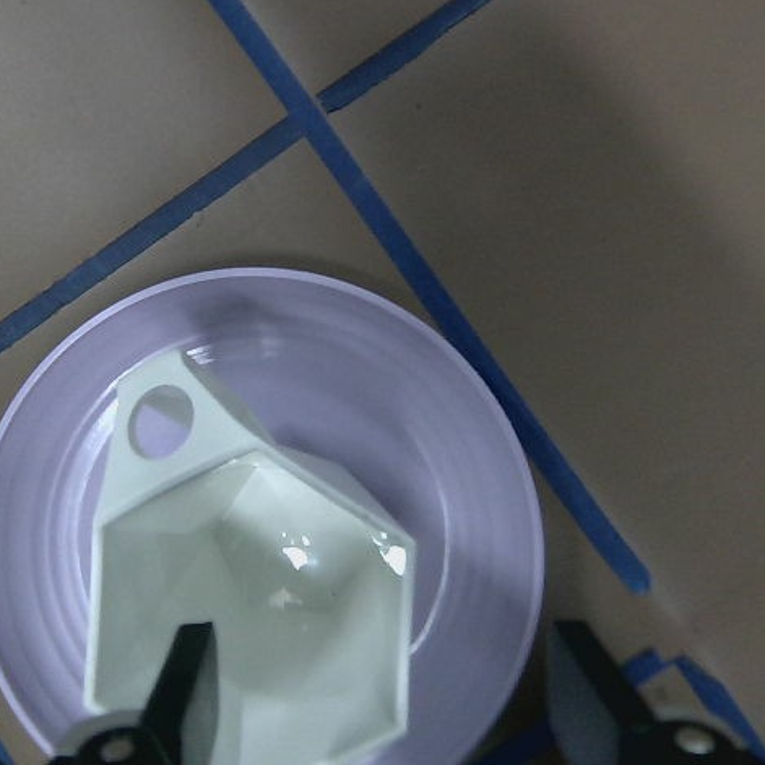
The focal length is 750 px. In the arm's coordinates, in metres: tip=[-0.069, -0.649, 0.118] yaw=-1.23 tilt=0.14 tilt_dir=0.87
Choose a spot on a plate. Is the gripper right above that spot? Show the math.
Plate: at (353, 384)
Where the gripper would land: (388, 603)
Error right in the image ≈ -0.012 m
Error up in the image ≈ 0.057 m
Image right, in the arm's axes = (cos(yaw), sin(yaw)) = (cos(-1.23), sin(-1.23)) = (0.334, -0.942)
Image up, in the arm's axes = (-sin(yaw), cos(yaw)) = (0.942, 0.334)
Move = error right · image right + error up · image up = -0.012 · (0.334, -0.942) + 0.057 · (0.942, 0.334) = (0.050, 0.030) m
Goal = tip + move = (-0.069, -0.649) + (0.050, 0.030) = (-0.019, -0.619) m
Length of the move = √(0.050² + 0.030²) = 0.058 m
Lined up (within 0.02 m)? 0.058 ≥ 0.02, so no
